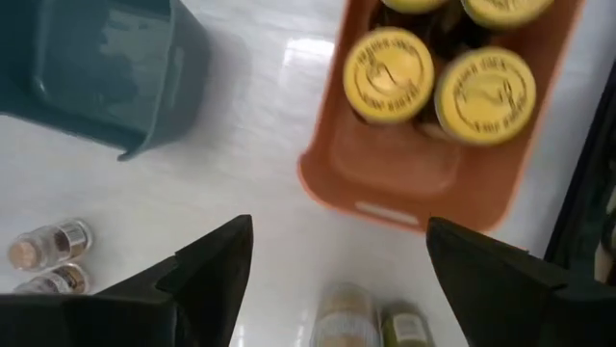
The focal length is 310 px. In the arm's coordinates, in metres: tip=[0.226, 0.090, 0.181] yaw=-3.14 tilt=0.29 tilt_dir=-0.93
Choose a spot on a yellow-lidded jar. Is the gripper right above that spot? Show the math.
Yellow-lidded jar: at (388, 80)
Spot straight below the gripper: (358, 170)
Error right in the image ≈ 0.018 m
Error up in the image ≈ 0.062 m
Image right, in the arm's axes = (cos(yaw), sin(yaw)) = (cos(-3.14), sin(-3.14)) = (-1.000, -0.002)
Image up, in the arm's axes = (-sin(yaw), cos(yaw)) = (0.002, -1.000)
Move = error right × image right + error up × image up = 0.018 × (-1.000, -0.002) + 0.062 × (0.002, -1.000) = (-0.018, -0.062) m
New position = tip + move = (0.226, 0.090) + (-0.018, -0.062) = (0.208, 0.028) m
Length of the move = √((-0.018)² + (-0.062)²) = 0.065 m
Lined up (within 0.02 m)? 0.065 ≥ 0.02, so no
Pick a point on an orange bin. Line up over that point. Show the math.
Orange bin: at (397, 177)
Spot straight below the gripper: (358, 170)
Error right in the image ≈ 0.035 m
Error up in the image ≈ -0.006 m
Image right, in the arm's axes = (cos(yaw), sin(yaw)) = (cos(-3.14), sin(-3.14)) = (-1.000, -0.002)
Image up, in the arm's axes = (-sin(yaw), cos(yaw)) = (0.002, -1.000)
Move = error right × image right + error up × image up = 0.035 × (-1.000, -0.002) + (-0.006) × (0.002, -1.000) = (-0.035, 0.006) m
New position = tip + move = (0.226, 0.090) + (-0.035, 0.006) = (0.191, 0.096) m
Length of the move = √((-0.035)² + 0.006²) = 0.036 m
Lined up to begin with (within 0.02 m)? 0.036 ≥ 0.02, so no
